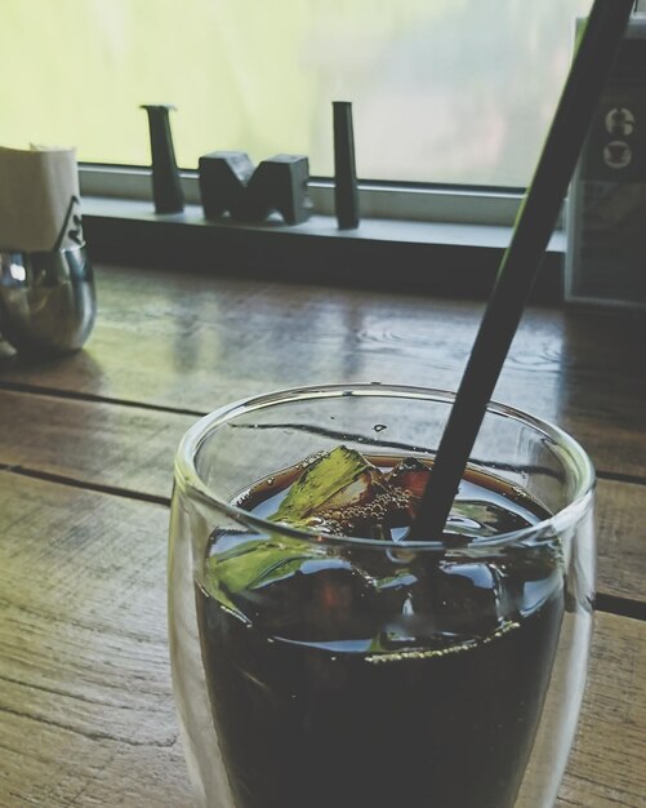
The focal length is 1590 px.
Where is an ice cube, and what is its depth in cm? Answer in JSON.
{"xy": [330, 488], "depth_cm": 31.4}
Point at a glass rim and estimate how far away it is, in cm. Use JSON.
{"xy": [379, 390], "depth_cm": 32.7}
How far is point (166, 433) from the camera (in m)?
0.450
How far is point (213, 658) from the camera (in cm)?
30.7
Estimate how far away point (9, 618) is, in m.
0.375
